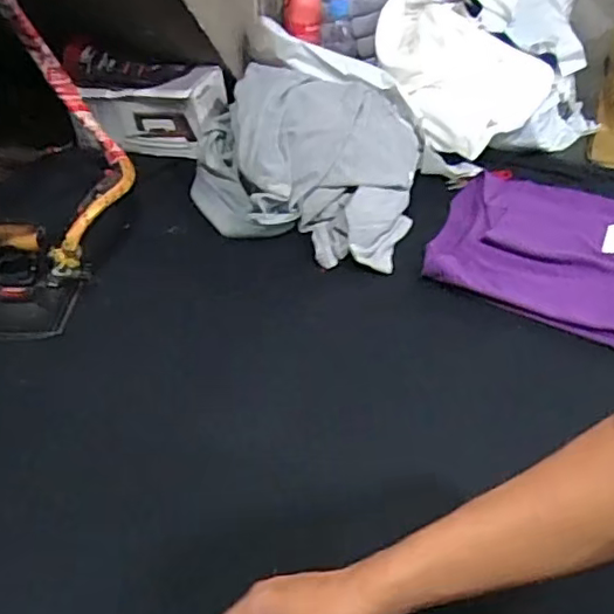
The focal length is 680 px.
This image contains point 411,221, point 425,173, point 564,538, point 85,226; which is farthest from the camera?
point 425,173

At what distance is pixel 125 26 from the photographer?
99.8cm

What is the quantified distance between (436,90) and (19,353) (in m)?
0.708

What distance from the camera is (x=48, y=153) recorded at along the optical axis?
115.1cm

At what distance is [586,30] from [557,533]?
1407 millimetres

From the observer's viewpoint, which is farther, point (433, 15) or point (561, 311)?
point (433, 15)

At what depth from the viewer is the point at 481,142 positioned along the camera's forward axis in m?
1.024

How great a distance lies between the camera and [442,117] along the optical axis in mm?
1035

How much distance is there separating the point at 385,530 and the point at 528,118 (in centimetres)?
65.4

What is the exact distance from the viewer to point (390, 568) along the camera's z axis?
49.0cm

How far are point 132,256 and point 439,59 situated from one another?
57.4 cm

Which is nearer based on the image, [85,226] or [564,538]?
[564,538]

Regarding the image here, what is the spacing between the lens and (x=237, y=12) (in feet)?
3.358

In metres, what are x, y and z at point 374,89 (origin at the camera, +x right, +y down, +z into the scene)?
(0.106, -0.341, 1.040)

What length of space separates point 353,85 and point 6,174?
58.6 centimetres

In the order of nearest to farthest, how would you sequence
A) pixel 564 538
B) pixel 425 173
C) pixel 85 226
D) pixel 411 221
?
pixel 564 538, pixel 85 226, pixel 411 221, pixel 425 173

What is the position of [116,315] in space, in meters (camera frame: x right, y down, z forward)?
(-0.242, 0.009, 0.882)

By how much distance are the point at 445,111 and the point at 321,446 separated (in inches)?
21.96

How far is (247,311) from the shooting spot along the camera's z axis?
89.6 centimetres

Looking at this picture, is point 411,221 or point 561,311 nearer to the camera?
point 561,311

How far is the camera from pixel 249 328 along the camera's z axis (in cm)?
88.3

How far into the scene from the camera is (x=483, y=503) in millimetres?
492

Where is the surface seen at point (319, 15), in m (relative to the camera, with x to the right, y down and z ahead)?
(0.021, -0.487, 1.105)
